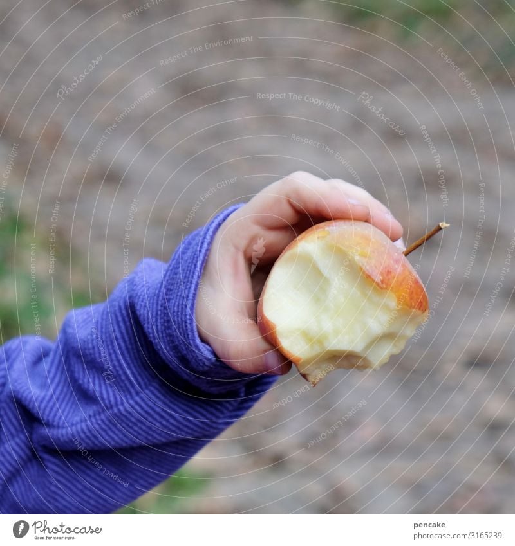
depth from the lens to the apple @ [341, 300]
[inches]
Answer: About 15.9 in from the camera.
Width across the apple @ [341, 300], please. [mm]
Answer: roughly 66 mm
